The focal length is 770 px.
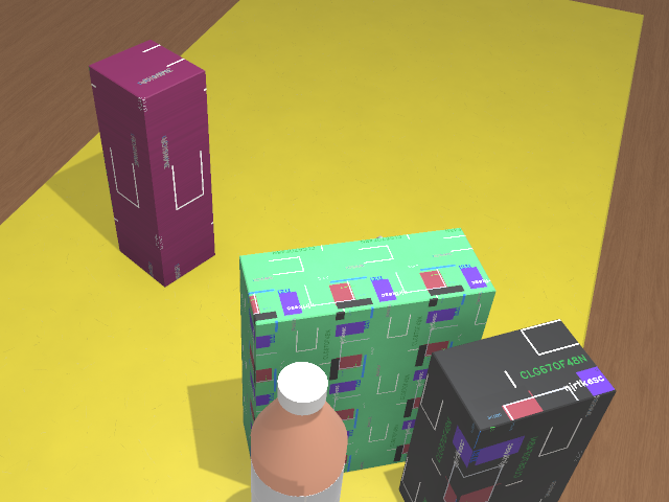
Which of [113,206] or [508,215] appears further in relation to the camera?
[508,215]

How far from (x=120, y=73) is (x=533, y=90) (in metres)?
0.65

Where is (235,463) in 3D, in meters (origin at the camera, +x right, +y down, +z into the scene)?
(-0.082, 0.176, 0.634)

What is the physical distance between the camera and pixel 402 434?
61.7cm

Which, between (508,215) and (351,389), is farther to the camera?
(508,215)

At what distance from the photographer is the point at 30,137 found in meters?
2.38

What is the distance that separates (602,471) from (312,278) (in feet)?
4.46

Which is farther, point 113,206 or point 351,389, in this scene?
point 113,206

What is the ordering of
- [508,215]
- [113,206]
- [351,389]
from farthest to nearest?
[508,215] > [113,206] > [351,389]

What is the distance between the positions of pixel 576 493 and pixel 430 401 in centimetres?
123.6

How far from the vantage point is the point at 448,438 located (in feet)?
1.68

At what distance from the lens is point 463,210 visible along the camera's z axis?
2.929ft

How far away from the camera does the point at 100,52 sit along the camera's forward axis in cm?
278.1

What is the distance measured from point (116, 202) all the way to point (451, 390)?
0.41 m

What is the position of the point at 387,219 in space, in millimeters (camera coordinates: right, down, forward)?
(59, -36, 873)

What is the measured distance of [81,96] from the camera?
2565mm

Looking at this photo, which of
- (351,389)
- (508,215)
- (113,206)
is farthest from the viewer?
(508,215)

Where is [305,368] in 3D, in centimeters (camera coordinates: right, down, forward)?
(-1.7, 7.1, 46.9)

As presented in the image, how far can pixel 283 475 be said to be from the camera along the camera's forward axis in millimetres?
478

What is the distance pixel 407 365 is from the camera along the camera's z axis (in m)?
0.55

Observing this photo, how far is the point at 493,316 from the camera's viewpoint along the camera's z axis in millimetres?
776

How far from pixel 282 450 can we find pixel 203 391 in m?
0.23

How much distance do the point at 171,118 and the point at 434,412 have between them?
1.089 ft
